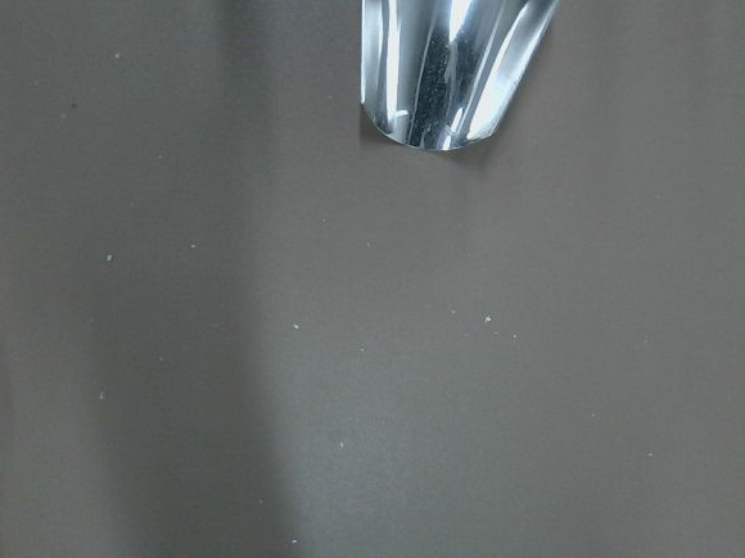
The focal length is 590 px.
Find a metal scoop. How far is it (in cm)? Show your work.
Pixel: (459, 13)
Endpoints: (362, 46), (537, 46)
Size in the image = 537 - 362 = 175 px
Physical size: about 8.6 cm
Depth = focal length * physical size / size in the image = 590 * 8.6 / 175 = 29.0 cm
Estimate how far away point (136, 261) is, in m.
0.309
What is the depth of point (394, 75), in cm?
29.5
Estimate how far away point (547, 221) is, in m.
0.319
